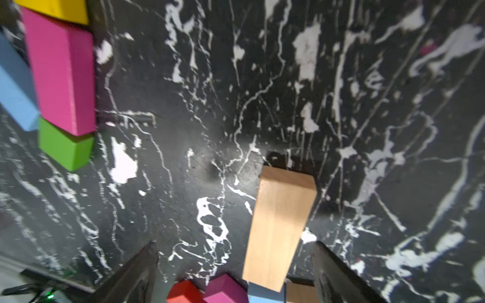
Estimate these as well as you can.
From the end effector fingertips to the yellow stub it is 0.146 m.
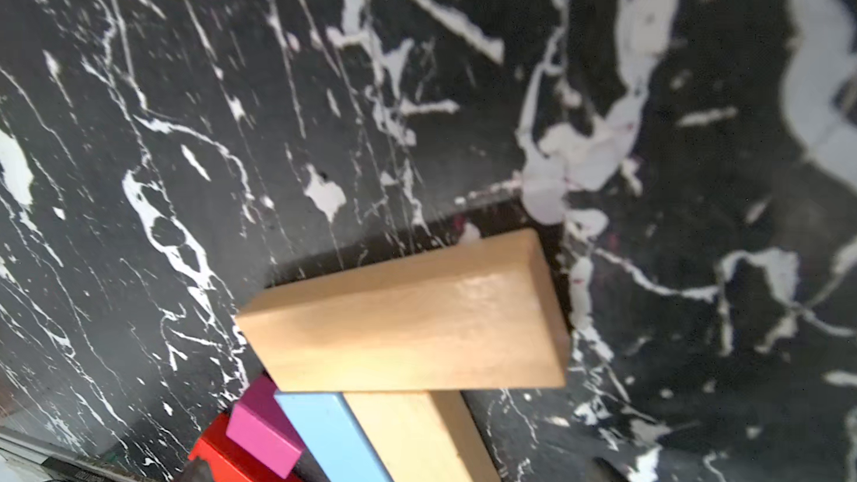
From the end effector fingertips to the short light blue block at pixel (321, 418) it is 0.040 m.
